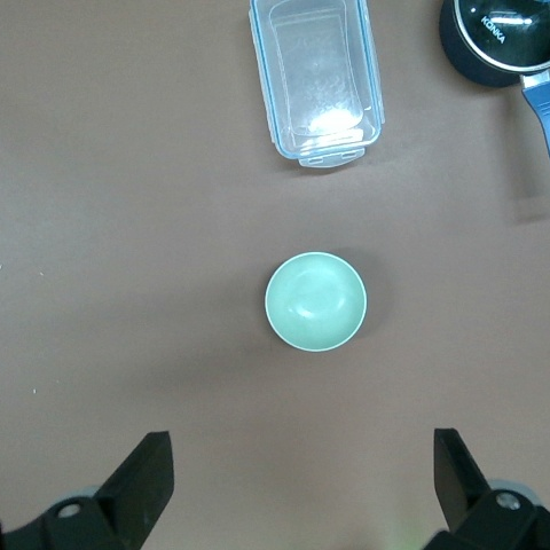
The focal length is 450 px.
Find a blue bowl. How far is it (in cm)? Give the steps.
Pixel: (315, 303)
Endpoints: (265, 301), (366, 301)
Apparent size = 366 - 265 = 101 px
Real size ~ 13.7 cm
Depth = focal length * real size / apparent size = 450 * 13.7 / 101 = 61.0 cm
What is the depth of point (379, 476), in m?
0.670
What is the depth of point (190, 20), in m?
0.577
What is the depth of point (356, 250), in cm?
62.5
